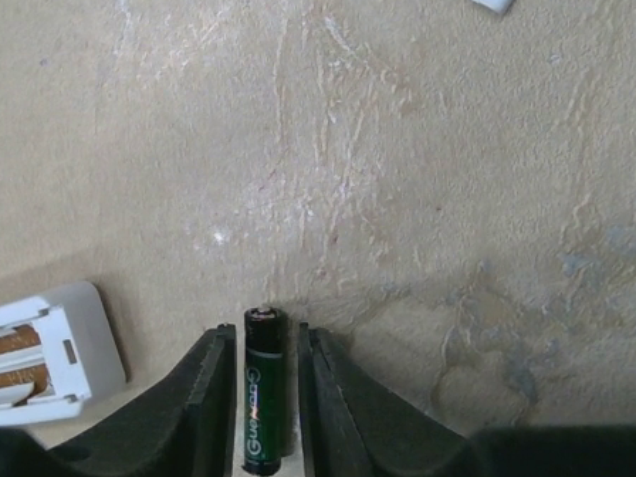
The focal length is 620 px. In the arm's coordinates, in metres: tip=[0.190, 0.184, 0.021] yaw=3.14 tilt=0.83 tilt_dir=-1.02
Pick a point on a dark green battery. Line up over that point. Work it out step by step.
Dark green battery: pixel (263, 318)
Going straight down, the gripper lands at: (275, 340)
Error right in the picture: about -0.003 m
Error up in the picture: about 0.004 m
Picture right, in the arm's axes = (cos(yaw), sin(yaw)) = (cos(3.14), sin(3.14)) = (-1.000, 0.002)
Picture up, in the arm's axes = (-sin(yaw), cos(yaw)) = (-0.002, -1.000)
Move = error right * picture right + error up * picture up = -0.003 * (-1.000, 0.002) + 0.004 * (-0.002, -1.000) = (0.003, -0.004) m
New position = tip + move = (0.190, 0.184) + (0.003, -0.004) = (0.193, 0.180) m
Distance to move = sqrt(0.003^2 + (-0.004)^2) = 0.005 m
Already lined up (within 0.02 m)? 0.005 < 0.02, so yes
